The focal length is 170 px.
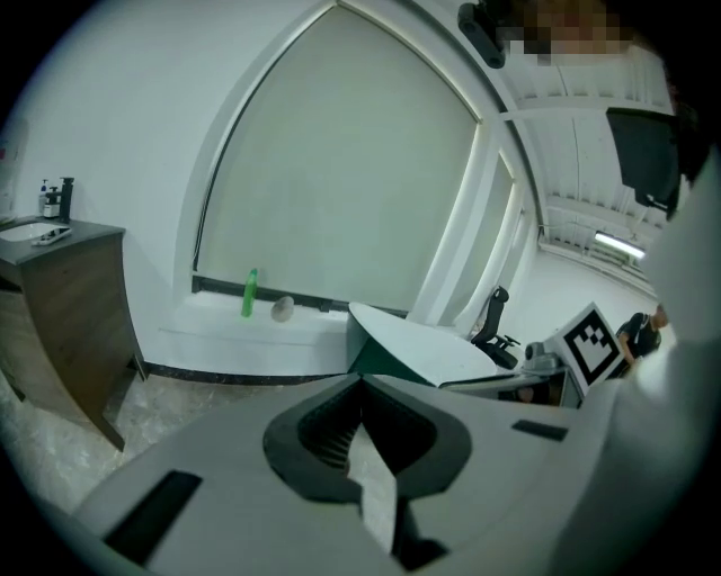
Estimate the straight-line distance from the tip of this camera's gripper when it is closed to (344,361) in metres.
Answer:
1.072

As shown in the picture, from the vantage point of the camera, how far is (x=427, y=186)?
108.3 cm

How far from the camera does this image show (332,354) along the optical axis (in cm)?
102.4

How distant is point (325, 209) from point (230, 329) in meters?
0.767

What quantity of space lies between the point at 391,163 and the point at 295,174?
58.6 cm

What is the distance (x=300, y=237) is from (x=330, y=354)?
2.333 feet

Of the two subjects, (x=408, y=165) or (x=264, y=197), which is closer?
(x=264, y=197)

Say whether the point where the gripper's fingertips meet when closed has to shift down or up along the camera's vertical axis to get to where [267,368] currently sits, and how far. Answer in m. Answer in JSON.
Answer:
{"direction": "down", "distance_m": 0.384}

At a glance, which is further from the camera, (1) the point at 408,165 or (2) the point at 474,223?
(2) the point at 474,223

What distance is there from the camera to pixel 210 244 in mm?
657

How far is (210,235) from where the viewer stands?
2.107 ft

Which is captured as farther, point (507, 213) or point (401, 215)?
point (507, 213)

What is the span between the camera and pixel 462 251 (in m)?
1.306

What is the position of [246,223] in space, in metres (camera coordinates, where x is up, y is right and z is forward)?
(0.329, -0.546, 0.705)

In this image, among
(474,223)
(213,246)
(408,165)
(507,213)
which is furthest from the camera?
(507,213)

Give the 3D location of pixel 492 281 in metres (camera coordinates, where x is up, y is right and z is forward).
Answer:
(0.120, 1.683, 1.843)

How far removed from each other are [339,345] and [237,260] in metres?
0.748

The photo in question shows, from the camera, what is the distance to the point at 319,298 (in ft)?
3.447

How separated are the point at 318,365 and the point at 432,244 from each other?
124.3cm

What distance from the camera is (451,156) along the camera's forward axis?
3.512ft

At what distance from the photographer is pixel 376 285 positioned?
120.9 cm

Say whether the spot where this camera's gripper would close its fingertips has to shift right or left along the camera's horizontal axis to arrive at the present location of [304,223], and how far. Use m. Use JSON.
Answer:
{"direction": "left", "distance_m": 0.295}

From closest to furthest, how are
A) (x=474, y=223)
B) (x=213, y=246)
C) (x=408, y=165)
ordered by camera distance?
(x=213, y=246) < (x=408, y=165) < (x=474, y=223)

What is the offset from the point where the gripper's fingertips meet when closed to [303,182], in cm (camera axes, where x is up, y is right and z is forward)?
(60.0, -28.9, 64.2)

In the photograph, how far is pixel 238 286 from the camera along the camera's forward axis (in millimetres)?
871

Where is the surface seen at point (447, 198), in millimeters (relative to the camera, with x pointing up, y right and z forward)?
(765, 724, 1215)

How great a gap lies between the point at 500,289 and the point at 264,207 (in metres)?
2.483
